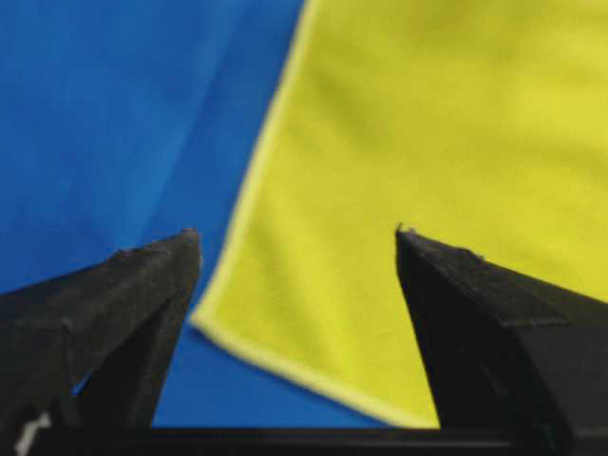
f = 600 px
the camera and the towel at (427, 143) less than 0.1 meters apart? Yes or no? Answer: No.
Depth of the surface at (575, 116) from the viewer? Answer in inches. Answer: 10.8 inches.
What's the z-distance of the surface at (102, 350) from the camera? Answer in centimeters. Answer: 10.2 centimeters.
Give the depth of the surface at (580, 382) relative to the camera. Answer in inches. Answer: 3.5 inches.
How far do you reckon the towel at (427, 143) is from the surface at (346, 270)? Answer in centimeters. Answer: 7.2 centimeters.
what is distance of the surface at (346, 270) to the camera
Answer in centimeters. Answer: 24.0 centimeters.
